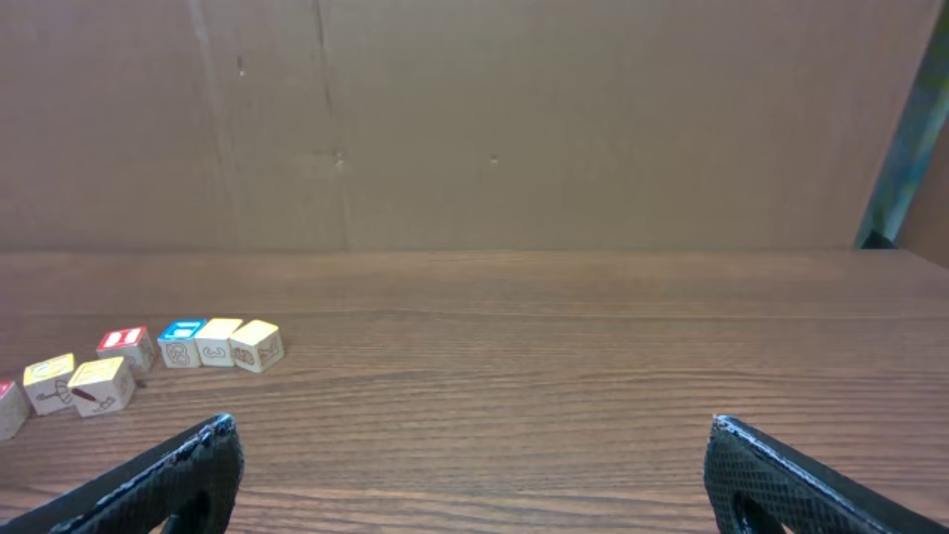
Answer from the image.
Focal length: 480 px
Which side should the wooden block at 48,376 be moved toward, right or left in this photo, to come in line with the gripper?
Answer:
Right.
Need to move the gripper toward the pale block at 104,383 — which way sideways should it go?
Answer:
Left.
